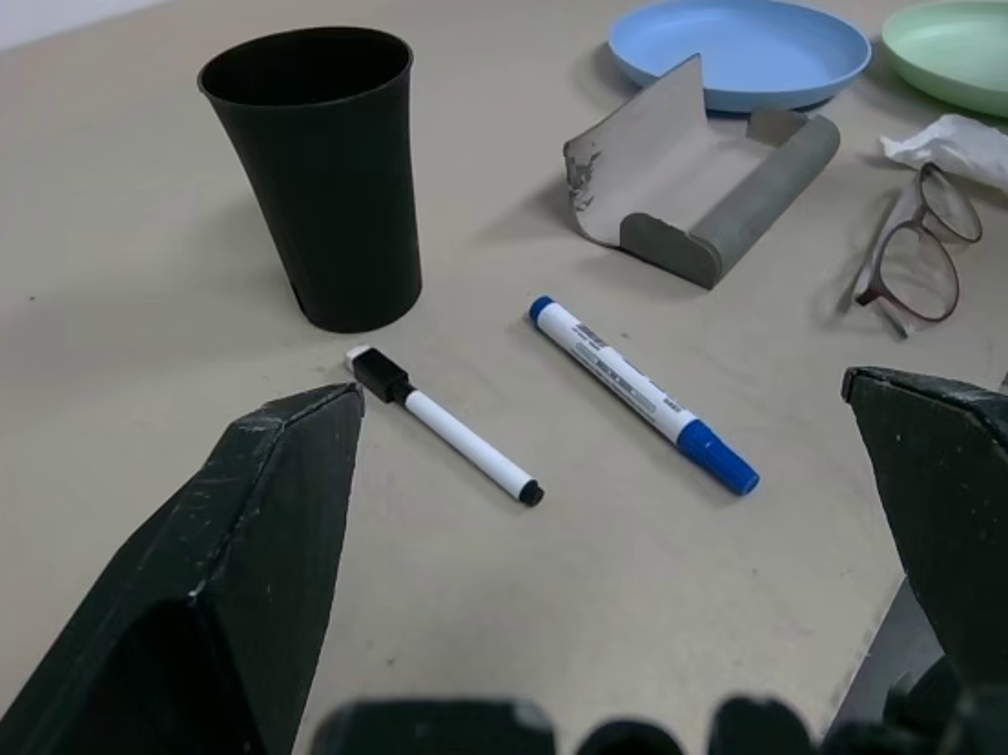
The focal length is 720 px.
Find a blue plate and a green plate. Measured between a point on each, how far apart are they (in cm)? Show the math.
Blue plate: pixel (773, 53), depth ≈ 53.9 cm
Green plate: pixel (939, 35), depth ≈ 57.3 cm
Gap in the image plane ≈ 14.9 cm
Depth gap = 57.3 - 53.9 = 3.4 cm
Total distance = √(gap in the image plane² + depth gap²) = √(14.9² + 3.4²) = 15.3 cm
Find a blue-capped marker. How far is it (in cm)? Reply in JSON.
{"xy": [675, 422], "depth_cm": 26.7}
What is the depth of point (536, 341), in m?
0.316
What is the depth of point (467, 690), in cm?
20.5
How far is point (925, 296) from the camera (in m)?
0.336
